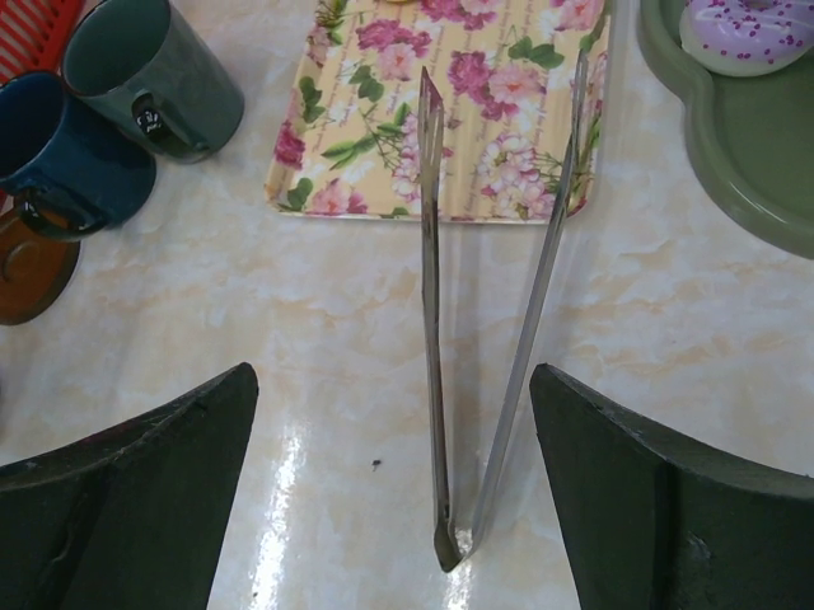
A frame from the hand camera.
When the purple doughnut located at <767, 32> is moved to the round brown saucer located at <38, 266>, does it go right or left in the photo? left
Vertically in the frame, which direction is the purple doughnut located at <767, 32> from the round brown saucer located at <38, 266>: down or up? up
To reach the round brown saucer located at <38, 266>, which is stationary, would the purple doughnut located at <767, 32> move closer to the camera or farther from the camera? farther
